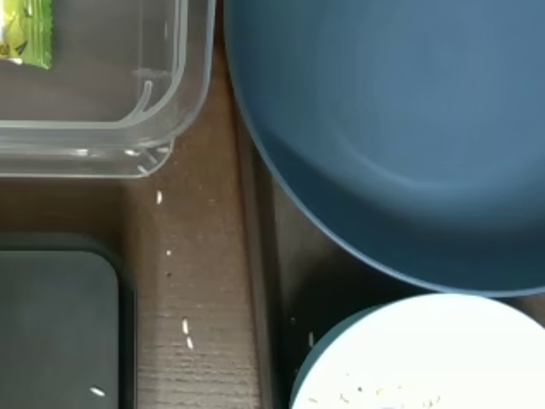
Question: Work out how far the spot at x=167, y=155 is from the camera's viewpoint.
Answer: 245 mm

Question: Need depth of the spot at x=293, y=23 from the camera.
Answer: 248 mm

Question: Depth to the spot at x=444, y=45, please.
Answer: 265 mm

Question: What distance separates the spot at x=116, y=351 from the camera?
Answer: 236 mm

